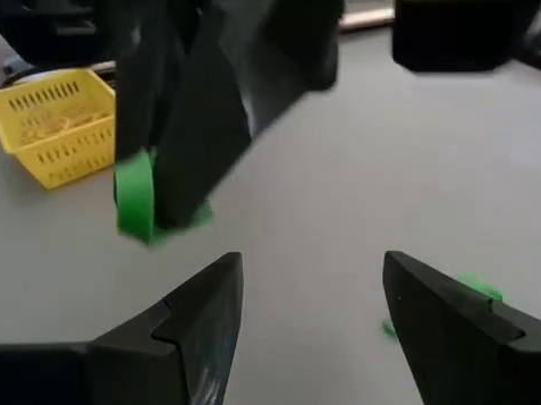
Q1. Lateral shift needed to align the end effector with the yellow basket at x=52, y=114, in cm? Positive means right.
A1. -28.2

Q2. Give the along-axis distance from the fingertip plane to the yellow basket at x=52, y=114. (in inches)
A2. 13.8

